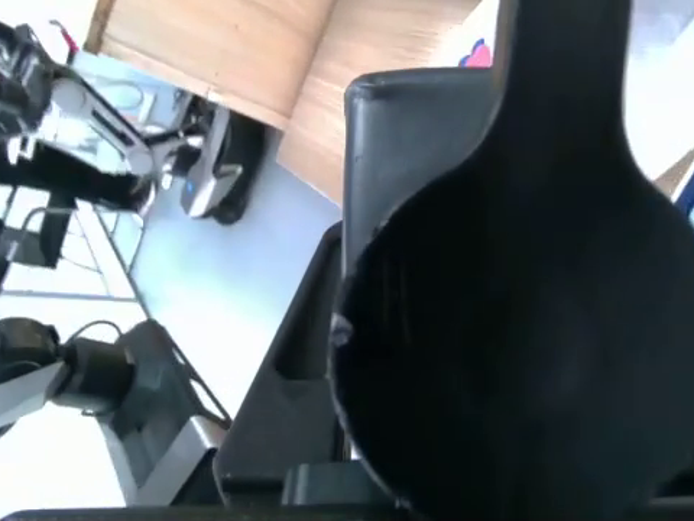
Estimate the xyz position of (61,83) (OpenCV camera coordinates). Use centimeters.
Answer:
(-94.3, -59.1, 165.7)

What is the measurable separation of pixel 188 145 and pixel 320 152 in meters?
1.557

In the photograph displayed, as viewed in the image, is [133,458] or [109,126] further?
[109,126]

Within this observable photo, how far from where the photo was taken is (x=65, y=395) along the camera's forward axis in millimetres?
550

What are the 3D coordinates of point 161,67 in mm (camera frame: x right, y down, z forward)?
(-231, -244, 615)

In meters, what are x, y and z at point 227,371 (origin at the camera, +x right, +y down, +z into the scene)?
(-0.462, 0.437, 1.916)

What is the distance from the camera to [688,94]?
273mm

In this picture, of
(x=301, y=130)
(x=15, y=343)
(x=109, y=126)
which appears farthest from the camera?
(x=109, y=126)

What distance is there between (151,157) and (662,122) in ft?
6.285

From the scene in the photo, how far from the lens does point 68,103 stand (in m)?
1.698

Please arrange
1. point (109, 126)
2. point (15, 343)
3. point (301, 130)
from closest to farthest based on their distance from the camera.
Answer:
point (15, 343) < point (301, 130) < point (109, 126)

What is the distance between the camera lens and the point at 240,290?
1.965 m

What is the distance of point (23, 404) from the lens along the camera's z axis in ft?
1.714

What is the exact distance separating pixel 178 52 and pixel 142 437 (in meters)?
0.463

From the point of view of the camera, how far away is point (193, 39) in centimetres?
61.0

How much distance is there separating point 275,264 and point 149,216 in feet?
4.140

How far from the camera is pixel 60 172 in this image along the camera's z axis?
2459 mm

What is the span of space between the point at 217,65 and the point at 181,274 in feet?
6.046

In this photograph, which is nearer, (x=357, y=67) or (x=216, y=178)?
(x=357, y=67)

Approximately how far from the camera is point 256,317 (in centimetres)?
184.9

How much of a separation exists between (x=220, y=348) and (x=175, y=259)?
0.653m

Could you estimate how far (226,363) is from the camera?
6.343 ft
